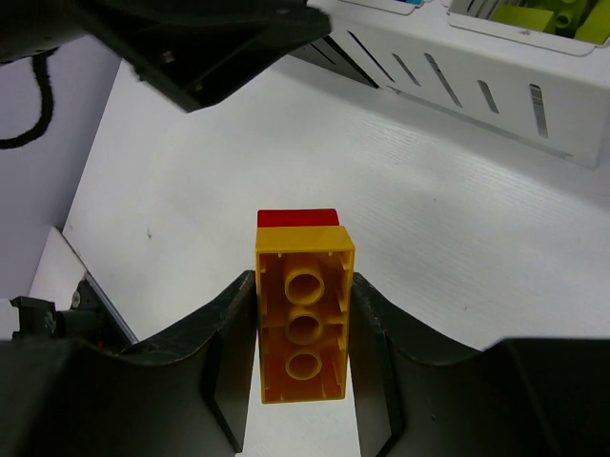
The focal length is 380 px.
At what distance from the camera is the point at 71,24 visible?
0.164 metres

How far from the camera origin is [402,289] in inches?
12.69

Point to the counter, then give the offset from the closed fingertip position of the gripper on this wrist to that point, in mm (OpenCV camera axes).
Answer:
(477,237), offset (137, -12, 143)

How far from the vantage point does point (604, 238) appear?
24.5 centimetres

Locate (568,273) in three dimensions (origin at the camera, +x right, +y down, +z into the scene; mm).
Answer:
(183, 32, 254)

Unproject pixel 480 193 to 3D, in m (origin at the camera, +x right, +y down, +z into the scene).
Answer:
(0.141, -0.026, 0.295)

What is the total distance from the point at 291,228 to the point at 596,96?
0.146m

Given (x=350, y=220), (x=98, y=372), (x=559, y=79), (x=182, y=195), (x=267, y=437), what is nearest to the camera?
(x=98, y=372)

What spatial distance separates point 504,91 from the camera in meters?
0.208

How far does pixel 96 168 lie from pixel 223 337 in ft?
2.368

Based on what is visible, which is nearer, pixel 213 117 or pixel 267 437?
pixel 267 437

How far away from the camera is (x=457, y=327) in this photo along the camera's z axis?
292 millimetres

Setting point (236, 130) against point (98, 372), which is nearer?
point (98, 372)

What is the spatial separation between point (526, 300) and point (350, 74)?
0.249m

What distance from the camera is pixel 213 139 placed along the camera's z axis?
0.500 metres

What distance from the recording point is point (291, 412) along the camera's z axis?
37.3 centimetres

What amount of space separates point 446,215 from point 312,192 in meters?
0.139

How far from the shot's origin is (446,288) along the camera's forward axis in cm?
30.1
